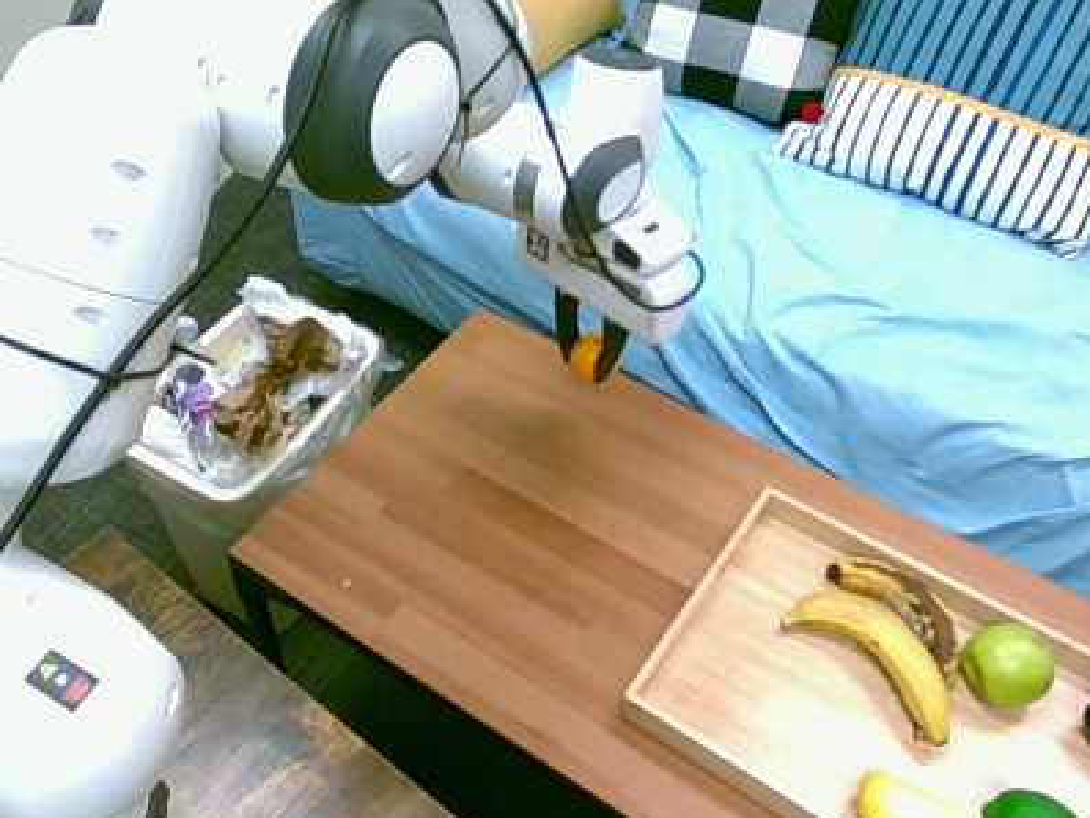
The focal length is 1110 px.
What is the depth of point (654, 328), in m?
1.014
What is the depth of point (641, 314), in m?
1.022
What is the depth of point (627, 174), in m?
0.883
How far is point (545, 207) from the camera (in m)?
0.881
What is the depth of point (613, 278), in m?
1.033
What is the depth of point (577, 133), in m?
0.872
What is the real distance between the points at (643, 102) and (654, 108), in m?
0.019
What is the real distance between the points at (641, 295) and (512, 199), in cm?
18.4
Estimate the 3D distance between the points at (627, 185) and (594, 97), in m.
0.075
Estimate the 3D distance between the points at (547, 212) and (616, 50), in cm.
15.1
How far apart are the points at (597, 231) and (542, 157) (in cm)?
7.6
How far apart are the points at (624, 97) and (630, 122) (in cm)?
2.0
